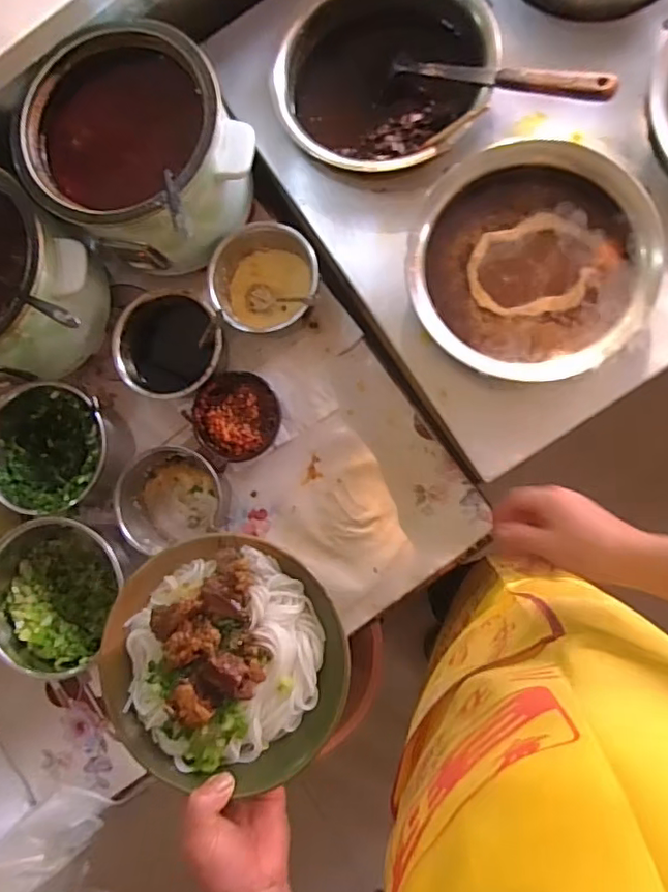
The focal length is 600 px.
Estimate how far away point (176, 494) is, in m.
0.726
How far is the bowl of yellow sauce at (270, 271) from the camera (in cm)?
76.2
